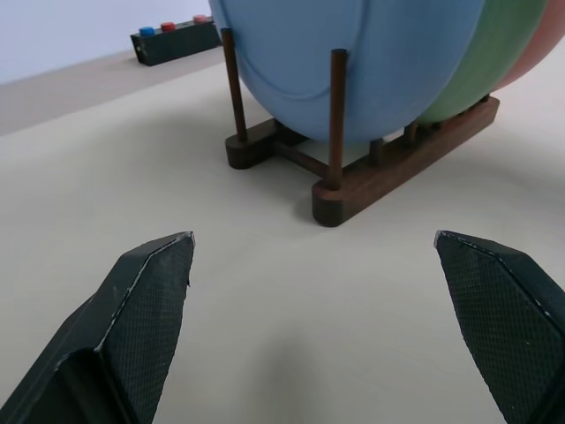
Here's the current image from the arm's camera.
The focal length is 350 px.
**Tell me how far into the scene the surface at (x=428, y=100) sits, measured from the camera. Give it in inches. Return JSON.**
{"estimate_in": 7.3}

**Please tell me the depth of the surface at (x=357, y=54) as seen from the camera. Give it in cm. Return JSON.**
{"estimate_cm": 17.0}

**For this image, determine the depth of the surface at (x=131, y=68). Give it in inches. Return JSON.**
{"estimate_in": 20.3}

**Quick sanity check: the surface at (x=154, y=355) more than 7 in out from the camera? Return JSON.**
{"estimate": false}

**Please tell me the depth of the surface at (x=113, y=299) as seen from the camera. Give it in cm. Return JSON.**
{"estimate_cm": 6.4}

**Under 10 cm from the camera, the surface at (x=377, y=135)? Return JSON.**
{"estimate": false}

